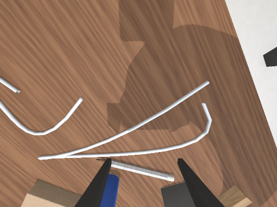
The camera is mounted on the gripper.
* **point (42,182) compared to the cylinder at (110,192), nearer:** The cylinder at (110,192).
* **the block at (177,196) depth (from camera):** 189 mm.
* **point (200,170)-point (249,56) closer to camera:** Point (200,170).
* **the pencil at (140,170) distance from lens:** 187 mm.
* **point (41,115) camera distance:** 165 mm.
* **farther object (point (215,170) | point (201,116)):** Point (215,170).
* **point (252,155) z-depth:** 196 mm.
